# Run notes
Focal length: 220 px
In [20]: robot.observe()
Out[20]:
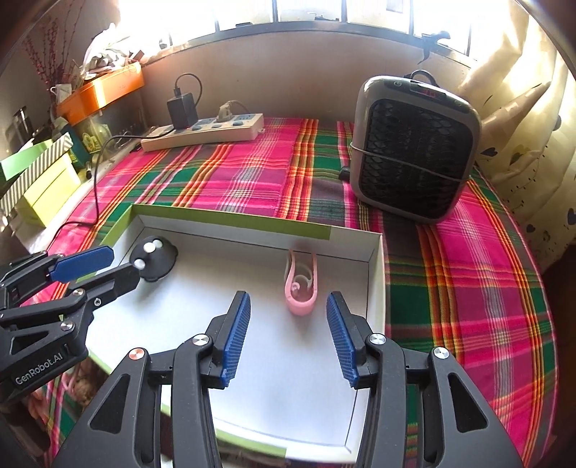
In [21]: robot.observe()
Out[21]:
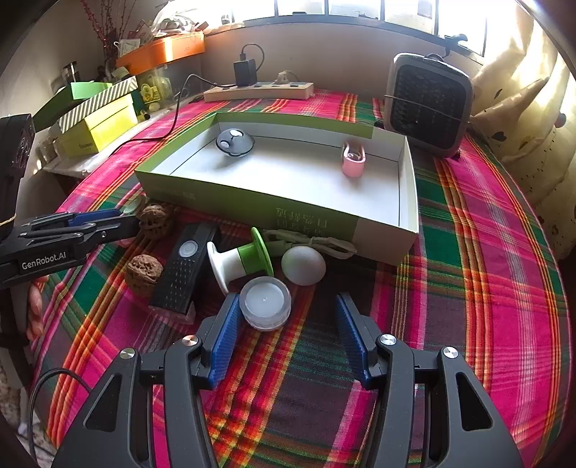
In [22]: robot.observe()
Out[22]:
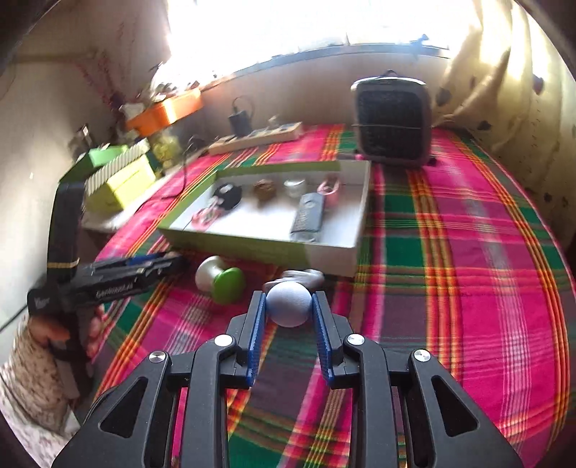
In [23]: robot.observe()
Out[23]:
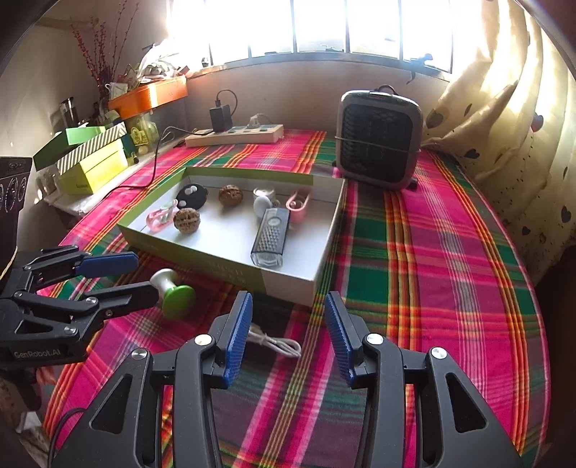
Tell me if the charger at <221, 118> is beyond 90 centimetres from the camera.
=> nope
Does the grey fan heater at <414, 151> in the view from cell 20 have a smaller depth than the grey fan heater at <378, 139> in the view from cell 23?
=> yep
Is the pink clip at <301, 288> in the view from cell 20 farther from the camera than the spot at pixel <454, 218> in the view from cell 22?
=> nope
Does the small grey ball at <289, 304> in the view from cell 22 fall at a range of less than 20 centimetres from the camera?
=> yep
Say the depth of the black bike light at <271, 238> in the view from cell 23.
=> roughly 19.1 centimetres
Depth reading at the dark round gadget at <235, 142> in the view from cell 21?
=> roughly 22.0 centimetres
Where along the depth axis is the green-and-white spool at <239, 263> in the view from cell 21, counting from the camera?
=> roughly 11.8 centimetres
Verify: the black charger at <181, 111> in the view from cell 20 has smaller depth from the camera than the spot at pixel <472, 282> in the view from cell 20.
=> nope
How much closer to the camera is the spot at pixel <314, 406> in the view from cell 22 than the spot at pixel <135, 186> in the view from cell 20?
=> 16.9 centimetres
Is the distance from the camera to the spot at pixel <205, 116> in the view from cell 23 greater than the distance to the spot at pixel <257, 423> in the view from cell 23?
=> yep
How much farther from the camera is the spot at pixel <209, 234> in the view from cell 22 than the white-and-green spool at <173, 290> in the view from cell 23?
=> 6.1 centimetres
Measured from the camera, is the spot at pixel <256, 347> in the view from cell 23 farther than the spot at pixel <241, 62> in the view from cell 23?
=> nope
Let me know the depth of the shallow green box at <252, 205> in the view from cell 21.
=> roughly 14.3 centimetres
